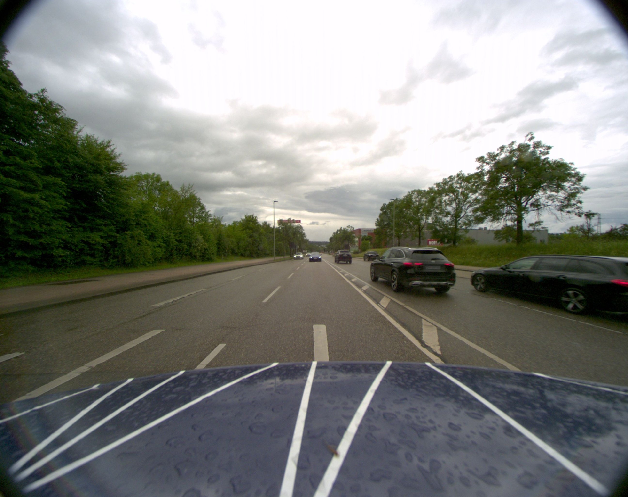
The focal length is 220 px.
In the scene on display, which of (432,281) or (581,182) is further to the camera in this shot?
(581,182)

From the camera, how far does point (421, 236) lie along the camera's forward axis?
4196cm

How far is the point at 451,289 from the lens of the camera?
575 cm

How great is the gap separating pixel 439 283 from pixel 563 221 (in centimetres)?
1977

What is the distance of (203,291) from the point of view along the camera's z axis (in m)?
9.83

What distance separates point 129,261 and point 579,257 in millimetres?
31596

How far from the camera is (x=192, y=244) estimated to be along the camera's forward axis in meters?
25.4

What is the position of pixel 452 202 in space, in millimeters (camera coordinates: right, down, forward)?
(17296, -6016, 27678)

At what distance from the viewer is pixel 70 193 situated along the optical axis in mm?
13847

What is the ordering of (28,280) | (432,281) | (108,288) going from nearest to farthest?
(432,281), (108,288), (28,280)

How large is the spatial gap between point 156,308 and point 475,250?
29.5 m

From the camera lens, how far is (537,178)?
18.8m

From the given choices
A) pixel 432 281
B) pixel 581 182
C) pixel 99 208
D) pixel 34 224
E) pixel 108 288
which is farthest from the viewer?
pixel 581 182

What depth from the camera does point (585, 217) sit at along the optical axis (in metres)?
16.2

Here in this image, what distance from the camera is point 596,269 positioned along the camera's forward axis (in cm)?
518

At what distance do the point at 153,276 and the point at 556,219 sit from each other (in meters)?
34.1

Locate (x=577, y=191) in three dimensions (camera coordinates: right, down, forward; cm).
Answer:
(2389, -538, 2005)

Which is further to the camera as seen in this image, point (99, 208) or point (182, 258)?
point (182, 258)

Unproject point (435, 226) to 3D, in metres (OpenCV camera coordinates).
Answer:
(16.42, -3.38, 30.22)

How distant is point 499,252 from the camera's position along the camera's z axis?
70.8 ft

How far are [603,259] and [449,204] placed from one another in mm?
16658

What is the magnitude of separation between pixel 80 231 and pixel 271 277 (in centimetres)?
1233

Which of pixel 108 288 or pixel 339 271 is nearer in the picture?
pixel 108 288
